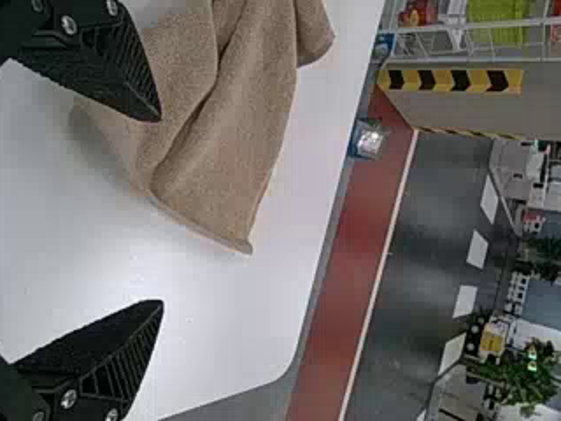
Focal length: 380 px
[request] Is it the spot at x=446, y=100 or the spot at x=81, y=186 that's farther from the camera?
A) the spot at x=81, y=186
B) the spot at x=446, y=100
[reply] B)
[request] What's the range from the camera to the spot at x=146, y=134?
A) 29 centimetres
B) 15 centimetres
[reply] A)
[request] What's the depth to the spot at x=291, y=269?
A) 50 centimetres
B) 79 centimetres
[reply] A)
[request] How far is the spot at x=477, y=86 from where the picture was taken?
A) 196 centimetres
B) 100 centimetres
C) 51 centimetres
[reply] A)
